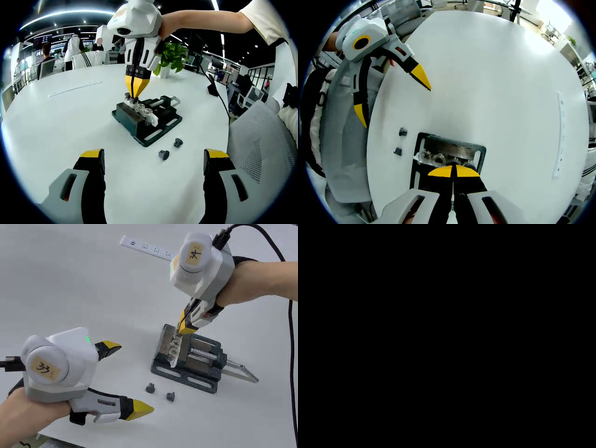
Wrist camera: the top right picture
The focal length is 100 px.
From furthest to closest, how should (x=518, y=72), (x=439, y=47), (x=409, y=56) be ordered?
(x=439, y=47)
(x=518, y=72)
(x=409, y=56)

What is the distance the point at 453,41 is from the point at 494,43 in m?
0.131

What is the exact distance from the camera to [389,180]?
6.99 inches

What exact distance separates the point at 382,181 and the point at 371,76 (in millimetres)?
300

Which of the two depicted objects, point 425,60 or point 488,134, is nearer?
point 488,134

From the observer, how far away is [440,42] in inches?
10.07

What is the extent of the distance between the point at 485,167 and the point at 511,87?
0.191m

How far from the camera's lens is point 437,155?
0.450 feet

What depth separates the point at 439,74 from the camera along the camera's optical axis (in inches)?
8.83

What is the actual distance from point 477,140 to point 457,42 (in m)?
0.278

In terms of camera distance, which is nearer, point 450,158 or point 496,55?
point 450,158

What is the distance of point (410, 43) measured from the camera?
0.895ft

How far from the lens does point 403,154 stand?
0.623 feet

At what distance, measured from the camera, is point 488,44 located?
23.9cm

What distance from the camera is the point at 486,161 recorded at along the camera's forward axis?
0.170 meters

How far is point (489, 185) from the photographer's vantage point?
0.508 ft

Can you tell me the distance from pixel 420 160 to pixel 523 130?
0.725 ft

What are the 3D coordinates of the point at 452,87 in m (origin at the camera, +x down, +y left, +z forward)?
(-0.053, -0.012, 0.212)

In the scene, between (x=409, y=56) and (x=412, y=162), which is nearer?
(x=409, y=56)

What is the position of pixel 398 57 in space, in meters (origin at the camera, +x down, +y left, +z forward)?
(-0.091, 0.081, 0.134)

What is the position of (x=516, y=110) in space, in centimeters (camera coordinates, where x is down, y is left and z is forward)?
(-0.7, -15.8, 18.6)

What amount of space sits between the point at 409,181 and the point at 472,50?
373 mm

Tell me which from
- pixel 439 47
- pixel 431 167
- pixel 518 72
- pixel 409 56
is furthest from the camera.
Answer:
pixel 439 47
